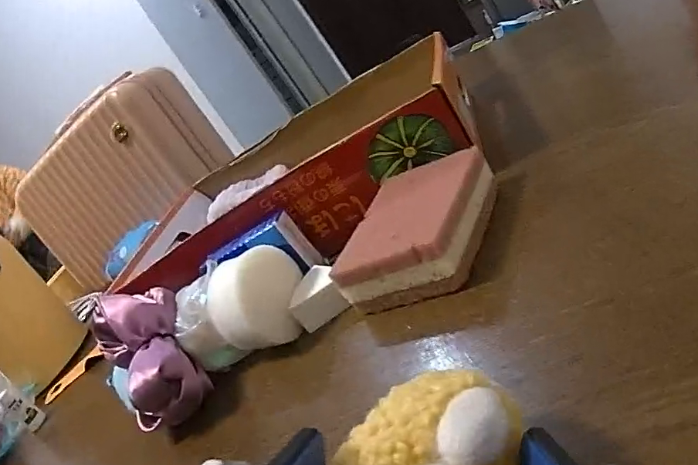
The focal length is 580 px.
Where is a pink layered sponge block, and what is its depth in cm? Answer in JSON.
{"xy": [415, 244], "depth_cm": 28.0}
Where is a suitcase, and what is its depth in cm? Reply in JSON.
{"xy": [123, 156], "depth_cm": 66.9}
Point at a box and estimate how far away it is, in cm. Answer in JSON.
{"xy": [364, 136], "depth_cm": 35.5}
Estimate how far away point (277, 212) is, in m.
0.386
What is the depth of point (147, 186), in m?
0.694
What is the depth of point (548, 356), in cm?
22.2
